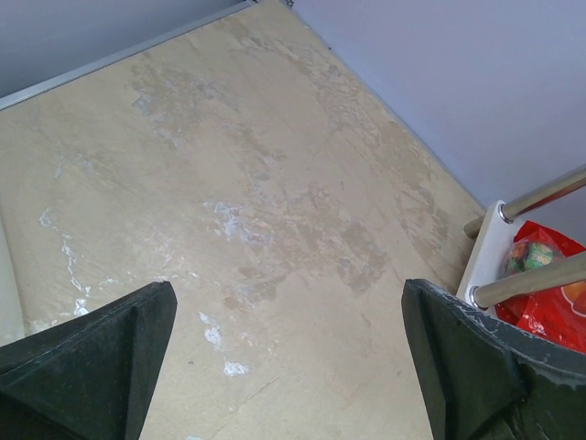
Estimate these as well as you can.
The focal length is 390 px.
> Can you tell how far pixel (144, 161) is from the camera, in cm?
41.4 cm
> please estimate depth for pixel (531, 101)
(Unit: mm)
529 mm
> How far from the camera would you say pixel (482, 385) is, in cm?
8.4 cm
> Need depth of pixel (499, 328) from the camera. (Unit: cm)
9.2 cm
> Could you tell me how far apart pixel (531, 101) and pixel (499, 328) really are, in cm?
55.3 cm
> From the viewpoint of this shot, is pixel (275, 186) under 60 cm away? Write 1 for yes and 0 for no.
1
